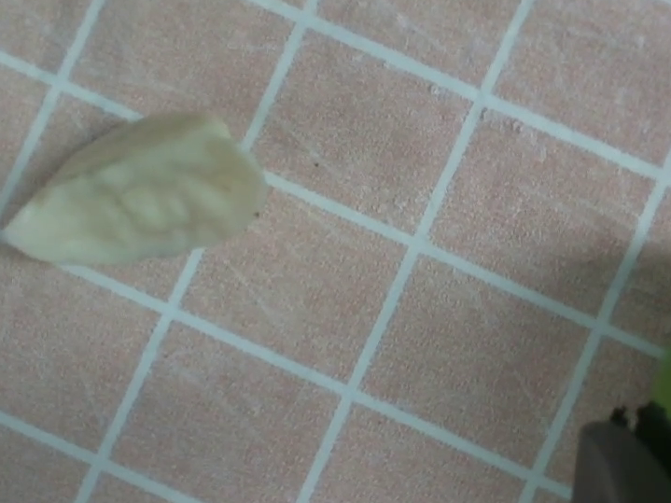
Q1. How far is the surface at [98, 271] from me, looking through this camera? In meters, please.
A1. 0.202 m.

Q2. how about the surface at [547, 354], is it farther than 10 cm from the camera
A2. Yes.

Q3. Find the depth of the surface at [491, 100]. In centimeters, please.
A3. 21.1 cm.

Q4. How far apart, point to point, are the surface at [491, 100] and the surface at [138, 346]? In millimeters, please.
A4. 105 mm.

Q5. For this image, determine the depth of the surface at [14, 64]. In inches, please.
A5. 8.1 in.

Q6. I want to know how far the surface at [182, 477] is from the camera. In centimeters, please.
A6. 19.8 cm.

